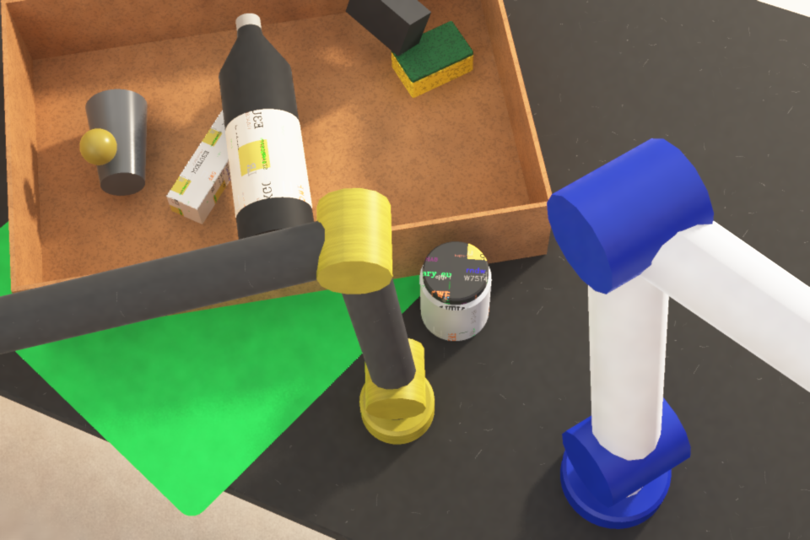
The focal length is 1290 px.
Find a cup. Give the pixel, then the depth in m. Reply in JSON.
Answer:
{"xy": [127, 135], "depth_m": 1.547}

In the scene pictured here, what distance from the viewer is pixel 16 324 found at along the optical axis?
108.8 cm

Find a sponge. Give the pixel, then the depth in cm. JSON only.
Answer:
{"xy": [434, 60], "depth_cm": 161.5}

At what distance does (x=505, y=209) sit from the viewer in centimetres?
143.0

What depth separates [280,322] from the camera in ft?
4.944

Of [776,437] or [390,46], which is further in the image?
[390,46]

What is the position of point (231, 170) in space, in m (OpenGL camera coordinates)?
(-0.200, 0.115, -1.490)

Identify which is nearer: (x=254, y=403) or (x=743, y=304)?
(x=743, y=304)

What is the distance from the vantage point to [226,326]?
1507 mm

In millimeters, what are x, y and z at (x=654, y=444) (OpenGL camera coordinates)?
(245, -171, -1269)

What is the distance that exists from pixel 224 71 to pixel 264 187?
0.175 meters

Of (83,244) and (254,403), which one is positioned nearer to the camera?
(254,403)

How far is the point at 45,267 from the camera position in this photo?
154.3 cm

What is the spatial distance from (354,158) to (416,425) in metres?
0.370

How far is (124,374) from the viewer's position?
148.3 cm

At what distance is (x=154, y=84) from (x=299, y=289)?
1.174ft

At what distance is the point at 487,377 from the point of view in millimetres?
1471

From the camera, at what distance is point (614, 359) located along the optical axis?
1.129 m

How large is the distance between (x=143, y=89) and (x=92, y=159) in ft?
0.611
